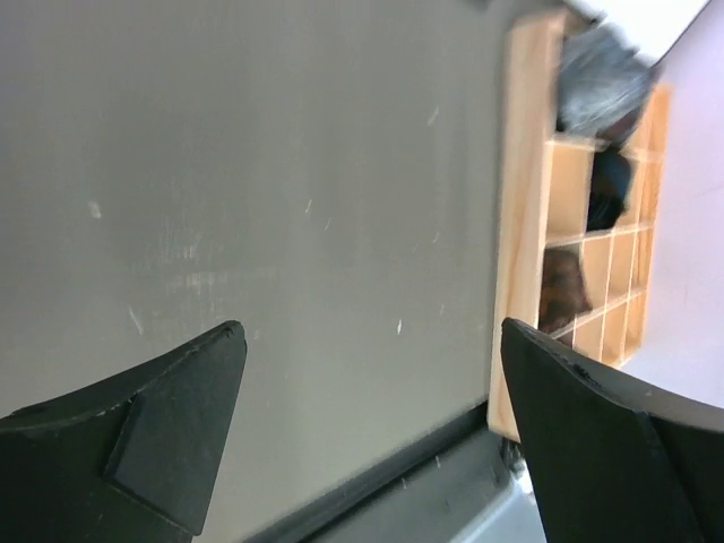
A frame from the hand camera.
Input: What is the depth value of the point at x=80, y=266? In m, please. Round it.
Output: Close to 0.21 meters.
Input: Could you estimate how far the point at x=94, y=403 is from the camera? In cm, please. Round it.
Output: The camera is 8 centimeters from the point at x=94, y=403.
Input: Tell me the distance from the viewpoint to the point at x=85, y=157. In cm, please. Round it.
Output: Approximately 21 centimeters.
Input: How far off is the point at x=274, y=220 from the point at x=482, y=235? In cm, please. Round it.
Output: 25 centimeters
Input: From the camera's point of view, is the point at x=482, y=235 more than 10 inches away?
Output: Yes.
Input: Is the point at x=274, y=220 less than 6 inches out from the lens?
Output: No.
